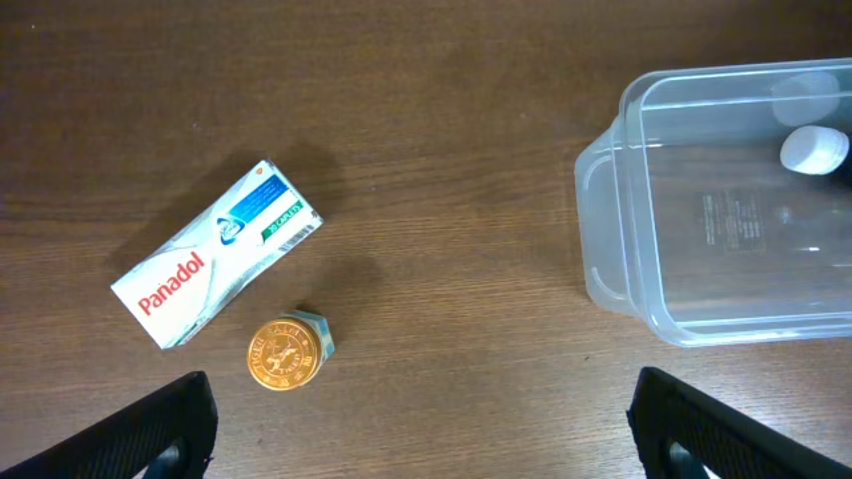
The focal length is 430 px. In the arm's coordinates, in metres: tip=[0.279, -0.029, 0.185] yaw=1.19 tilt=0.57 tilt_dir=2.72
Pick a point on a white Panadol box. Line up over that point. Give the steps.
White Panadol box: pixel (181, 285)
Where the gripper would land: (417, 323)
Gap right in the picture ≈ -0.140 m
Gap up in the picture ≈ 0.024 m
Picture right, in the arm's axes = (cos(yaw), sin(yaw)) = (cos(1.19), sin(1.19)) = (0.372, 0.928)
Picture up, in the arm's axes = (-sin(yaw), cos(yaw)) = (-0.928, 0.372)
Move = gap right × picture right + gap up × picture up = -0.140 × (0.372, 0.928) + 0.024 × (-0.928, 0.372) = (-0.074, -0.121) m
New position = tip + move = (0.279, -0.029) + (-0.074, -0.121) = (0.205, -0.150) m
Distance to move = √((-0.074)² + (-0.121)²) = 0.142 m
Lined up before moving (within 0.02 m)? 0.142 ≥ 0.02, so no
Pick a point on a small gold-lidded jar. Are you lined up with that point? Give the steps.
Small gold-lidded jar: pixel (290, 347)
Where the gripper would land: (417, 323)
Gap right in the picture ≈ -0.069 m
Gap up in the picture ≈ -0.009 m
Picture right, in the arm's axes = (cos(yaw), sin(yaw)) = (cos(1.19), sin(1.19)) = (0.372, 0.928)
Picture up, in the arm's axes = (-sin(yaw), cos(yaw)) = (-0.928, 0.372)
Move = gap right × picture right + gap up × picture up = -0.069 × (0.372, 0.928) + (-0.009) × (-0.928, 0.372) = (-0.017, -0.067) m
New position = tip + move = (0.279, -0.029) + (-0.017, -0.067) = (0.262, -0.096) m
Distance to move = √((-0.017)² + (-0.067)²) = 0.069 m
Lined up (within 0.02 m)? 0.069 ≥ 0.02, so no
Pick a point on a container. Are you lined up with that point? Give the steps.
Container: pixel (716, 230)
Where the gripper would land: (417, 323)
Gap right in the picture ≈ 0.212 m
Gap up in the picture ≈ 0.065 m
Picture right, in the arm's axes = (cos(yaw), sin(yaw)) = (cos(1.19), sin(1.19)) = (0.372, 0.928)
Picture up, in the arm's axes = (-sin(yaw), cos(yaw)) = (-0.928, 0.372)
Move = gap right × picture right + gap up × picture up = 0.212 × (0.372, 0.928) + 0.065 × (-0.928, 0.372) = (0.019, 0.221) m
New position = tip + move = (0.279, -0.029) + (0.019, 0.221) = (0.298, 0.192) m
Distance to move = √(0.019² + 0.221²) = 0.222 m
Lined up (within 0.02 m)? 0.222 ≥ 0.02, so no
